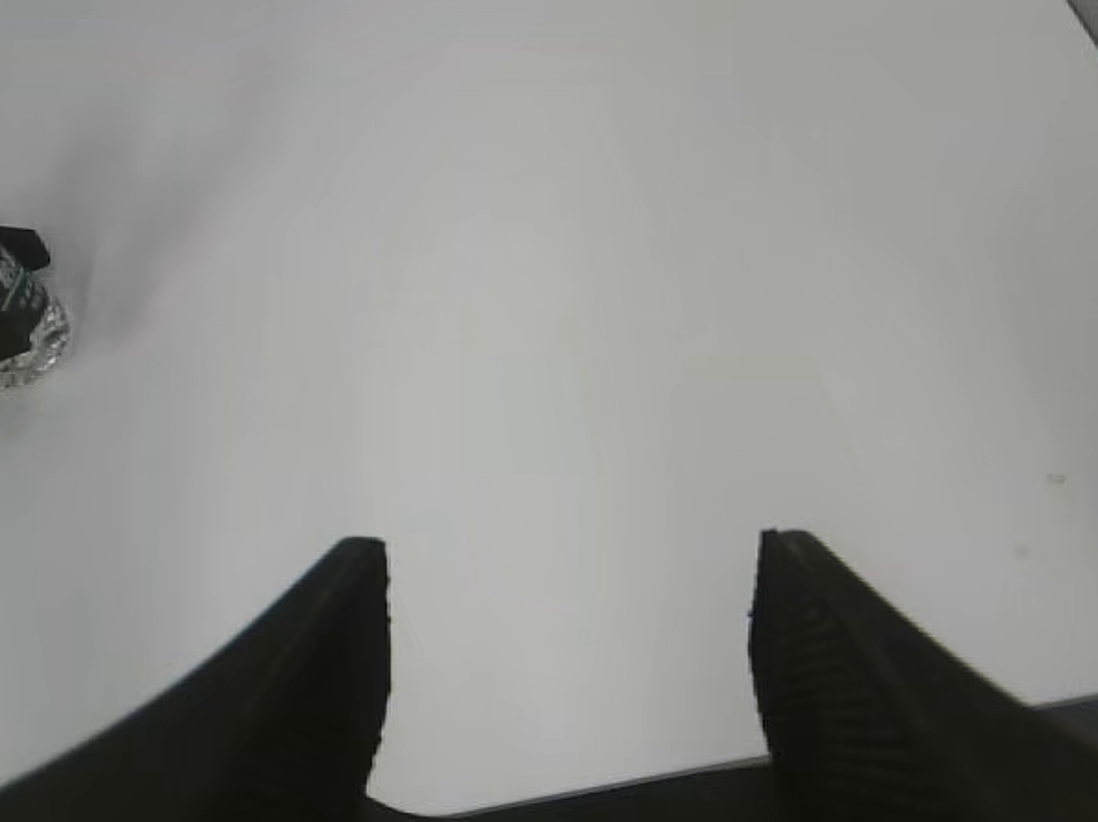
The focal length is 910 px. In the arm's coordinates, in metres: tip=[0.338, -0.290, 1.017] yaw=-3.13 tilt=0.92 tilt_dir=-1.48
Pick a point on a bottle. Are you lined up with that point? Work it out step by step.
Bottle: at (28, 332)
Spot straight below the gripper: (626, 794)
Error right in the image ~ -0.293 m
Error up in the image ~ 0.222 m
Image right, in the arm's axes = (cos(yaw), sin(yaw)) = (cos(-3.13), sin(-3.13)) = (-1.000, -0.012)
Image up, in the arm's axes = (-sin(yaw), cos(yaw)) = (0.012, -1.000)
Move = error right * image right + error up * image up = -0.293 * (-1.000, -0.012) + 0.222 * (0.012, -1.000) = (0.296, -0.218) m
Target = tip + move = (0.338, -0.290) + (0.296, -0.218) = (0.634, -0.508) m
Length of the move = sqrt(0.296**2 + (-0.218)**2) = 0.368 m
Lined up (within 0.02 m)? 0.368 >= 0.02, so no
